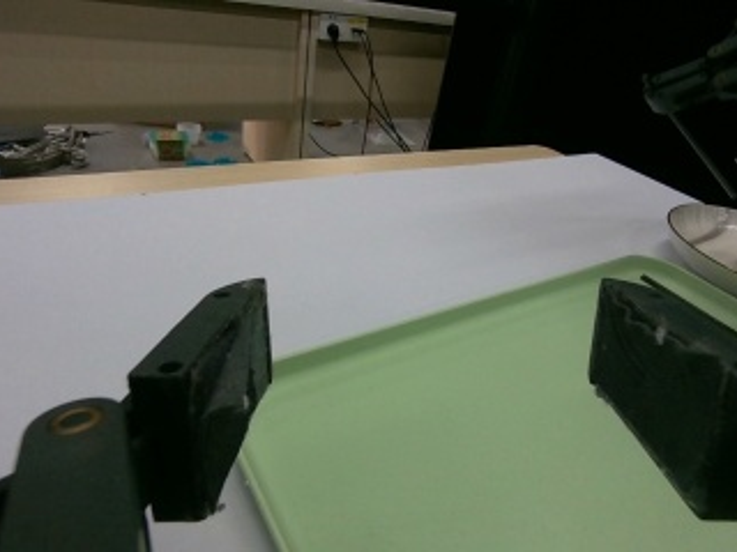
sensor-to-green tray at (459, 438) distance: 24.2cm
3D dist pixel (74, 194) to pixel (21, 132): 185.8cm
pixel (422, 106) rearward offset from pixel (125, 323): 157.2cm
